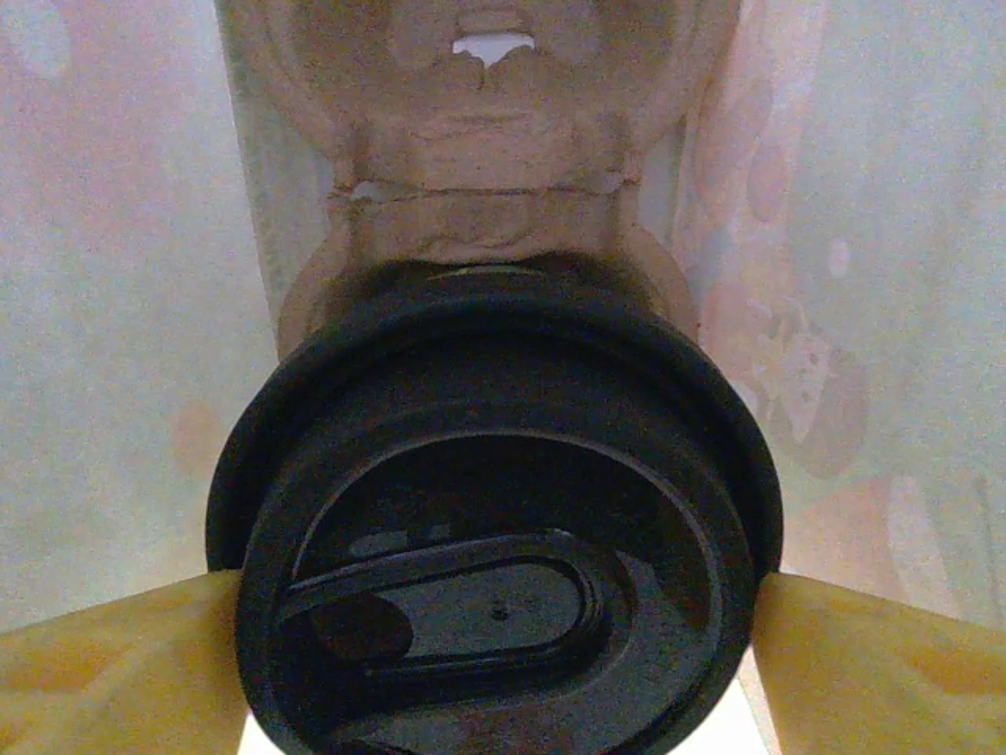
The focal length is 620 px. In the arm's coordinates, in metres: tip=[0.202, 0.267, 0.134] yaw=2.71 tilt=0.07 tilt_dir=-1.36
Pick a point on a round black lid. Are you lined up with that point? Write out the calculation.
Round black lid: at (503, 519)
Spot straight below the gripper: (511, 603)
Offset right in the image ~ -0.001 m
Offset up in the image ~ 0.016 m
Image right, in the arm's axes = (cos(yaw), sin(yaw)) = (cos(2.71), sin(2.71)) = (-0.908, 0.418)
Image up, in the arm's axes = (-sin(yaw), cos(yaw)) = (-0.418, -0.908)
Move = offset right * image right + offset up * image up = -0.001 * (-0.908, 0.418) + 0.016 * (-0.418, -0.908) = (-0.006, -0.015) m
Goal = tip + move = (0.202, 0.267) + (-0.006, -0.015) = (0.196, 0.252) m
Length of the move = sqrt((-0.006)**2 + (-0.015)**2) = 0.016 m
Lined up (within 0.02 m)? 0.016 < 0.02, so yes
